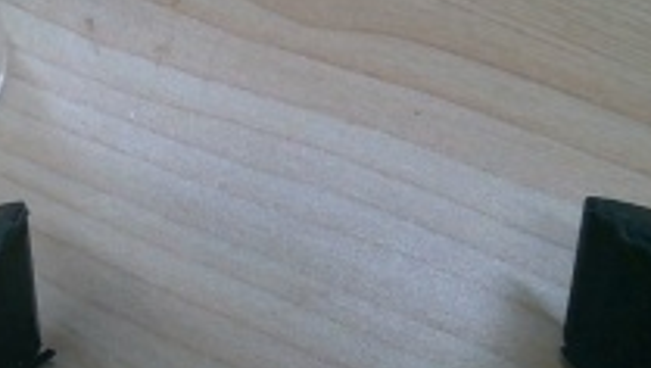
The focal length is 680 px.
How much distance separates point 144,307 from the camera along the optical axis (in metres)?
0.103

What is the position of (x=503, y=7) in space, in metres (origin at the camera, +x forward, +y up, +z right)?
(0.140, 0.035, 0.035)

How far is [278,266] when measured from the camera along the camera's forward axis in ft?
0.355

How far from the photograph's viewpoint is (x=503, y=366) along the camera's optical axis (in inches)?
4.12

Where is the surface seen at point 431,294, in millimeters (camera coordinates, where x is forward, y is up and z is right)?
(109, -17, 16)

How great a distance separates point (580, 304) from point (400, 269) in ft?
0.095

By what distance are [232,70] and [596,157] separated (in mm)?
67

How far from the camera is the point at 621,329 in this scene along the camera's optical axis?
8.1 centimetres

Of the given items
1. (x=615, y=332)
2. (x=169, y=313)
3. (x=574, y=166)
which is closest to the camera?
(x=615, y=332)

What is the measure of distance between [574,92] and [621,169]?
0.017 meters

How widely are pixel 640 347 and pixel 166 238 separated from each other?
0.222 feet

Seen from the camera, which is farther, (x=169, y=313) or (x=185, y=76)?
(x=185, y=76)

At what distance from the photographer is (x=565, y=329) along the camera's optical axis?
4.18 inches

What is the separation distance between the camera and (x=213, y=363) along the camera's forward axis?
10.0cm

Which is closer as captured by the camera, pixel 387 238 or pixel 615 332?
pixel 615 332

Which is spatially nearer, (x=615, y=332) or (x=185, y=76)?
(x=615, y=332)

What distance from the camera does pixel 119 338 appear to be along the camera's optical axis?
0.100 meters

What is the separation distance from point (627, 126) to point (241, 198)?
0.071 metres

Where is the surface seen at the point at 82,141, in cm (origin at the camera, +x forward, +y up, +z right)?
(11.5, 0.7, -4.3)

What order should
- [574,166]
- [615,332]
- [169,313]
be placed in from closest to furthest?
1. [615,332]
2. [169,313]
3. [574,166]

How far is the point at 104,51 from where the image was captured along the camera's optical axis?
0.126 meters

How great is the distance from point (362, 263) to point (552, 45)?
60 millimetres

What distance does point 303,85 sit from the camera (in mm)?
126
